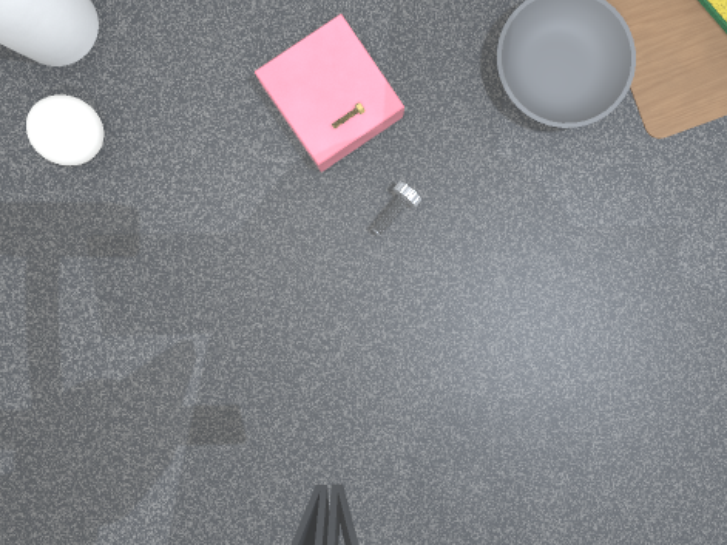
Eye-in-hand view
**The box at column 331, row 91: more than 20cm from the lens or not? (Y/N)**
Y

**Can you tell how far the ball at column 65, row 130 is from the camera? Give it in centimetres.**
It's 36.1cm away.

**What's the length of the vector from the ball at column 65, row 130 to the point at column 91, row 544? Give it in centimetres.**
Straight line: 26.5cm.

